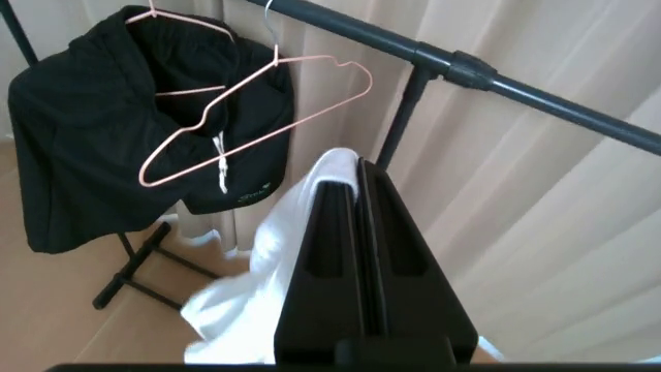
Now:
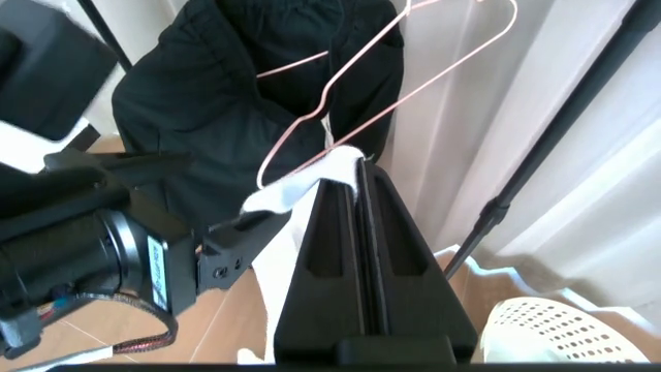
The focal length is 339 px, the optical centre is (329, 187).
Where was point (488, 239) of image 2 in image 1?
hidden
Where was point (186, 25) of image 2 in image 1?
[97, 39]
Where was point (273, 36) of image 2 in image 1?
[179, 64]
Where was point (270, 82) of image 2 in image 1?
[174, 103]
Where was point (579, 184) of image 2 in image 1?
[434, 226]
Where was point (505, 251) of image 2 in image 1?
hidden
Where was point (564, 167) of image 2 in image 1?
[423, 211]
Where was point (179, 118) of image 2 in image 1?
[77, 116]
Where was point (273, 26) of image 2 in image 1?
[180, 56]
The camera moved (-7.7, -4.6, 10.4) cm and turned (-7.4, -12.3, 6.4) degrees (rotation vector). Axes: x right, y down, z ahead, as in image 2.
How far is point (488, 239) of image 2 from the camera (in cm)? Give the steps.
Same point in image 1: hidden, so can't triangulate
Depth ≈ 114.7 cm
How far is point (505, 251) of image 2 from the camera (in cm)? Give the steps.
Same point in image 1: hidden, so can't triangulate
Depth ≈ 116.4 cm
